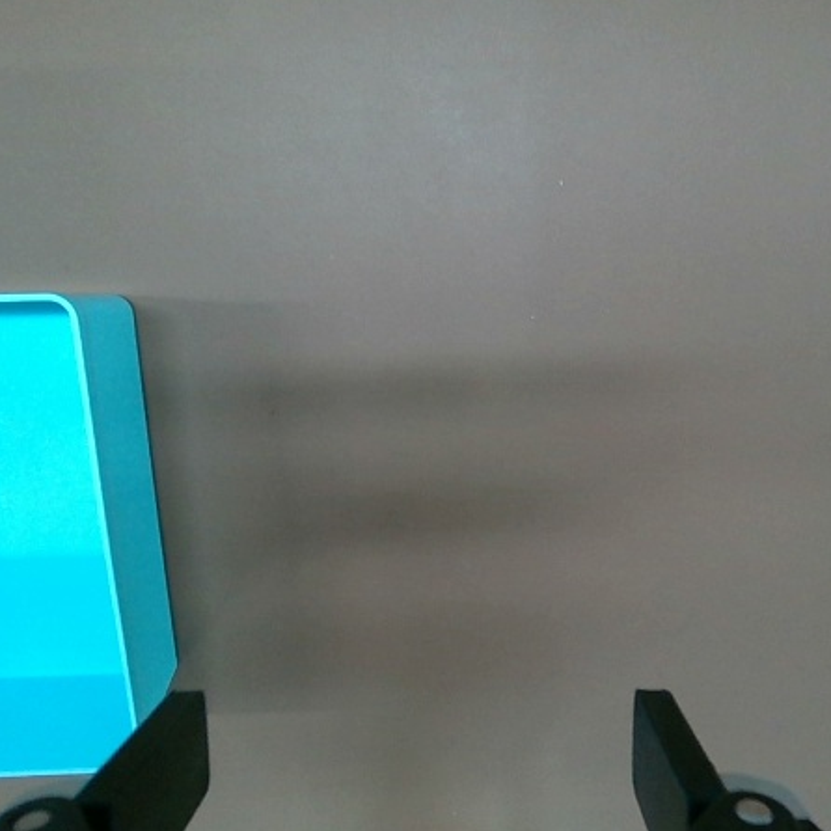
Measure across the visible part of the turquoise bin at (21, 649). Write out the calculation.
True size: about 32.7 cm
Opposite edges: (21, 295), (21, 774)
Size in pixels = 774 - 295 = 479 px
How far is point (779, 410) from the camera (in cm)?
53.9
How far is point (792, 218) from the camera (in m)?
0.50
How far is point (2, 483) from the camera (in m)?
0.53
